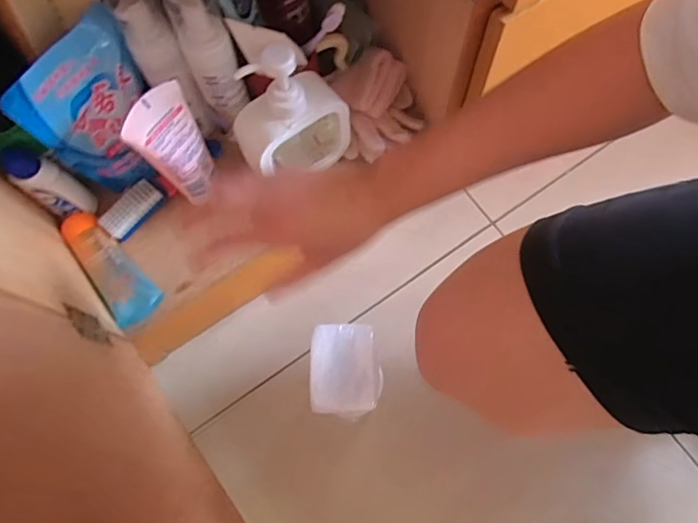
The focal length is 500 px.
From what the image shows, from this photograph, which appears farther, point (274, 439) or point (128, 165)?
point (274, 439)

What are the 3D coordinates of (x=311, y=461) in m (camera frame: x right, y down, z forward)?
(-0.048, 0.261, 0.654)

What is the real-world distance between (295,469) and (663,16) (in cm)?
60.5

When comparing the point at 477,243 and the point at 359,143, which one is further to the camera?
the point at 477,243

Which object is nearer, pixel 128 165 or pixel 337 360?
pixel 337 360

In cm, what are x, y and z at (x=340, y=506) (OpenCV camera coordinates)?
(-1.0, 30.9, 63.0)

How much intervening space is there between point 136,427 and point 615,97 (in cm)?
42.5

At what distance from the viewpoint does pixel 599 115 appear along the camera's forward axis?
337 millimetres

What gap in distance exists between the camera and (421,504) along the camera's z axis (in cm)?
63.7

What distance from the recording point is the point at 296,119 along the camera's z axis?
0.49 metres

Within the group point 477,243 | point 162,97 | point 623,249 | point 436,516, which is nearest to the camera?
point 623,249

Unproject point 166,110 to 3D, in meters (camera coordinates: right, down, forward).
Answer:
(-0.161, -0.134, 0.453)

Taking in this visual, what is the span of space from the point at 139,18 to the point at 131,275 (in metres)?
0.26

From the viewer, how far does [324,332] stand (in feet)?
1.51

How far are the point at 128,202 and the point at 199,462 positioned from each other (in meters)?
0.28

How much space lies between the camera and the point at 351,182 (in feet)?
1.25

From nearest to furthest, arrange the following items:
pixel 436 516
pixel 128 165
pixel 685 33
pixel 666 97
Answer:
1. pixel 685 33
2. pixel 666 97
3. pixel 128 165
4. pixel 436 516

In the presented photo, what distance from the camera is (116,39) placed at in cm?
46.6

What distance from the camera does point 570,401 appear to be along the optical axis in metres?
0.39

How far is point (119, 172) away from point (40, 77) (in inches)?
4.98

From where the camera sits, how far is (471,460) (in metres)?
0.66

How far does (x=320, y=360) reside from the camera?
44.9 cm

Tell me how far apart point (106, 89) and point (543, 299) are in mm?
439
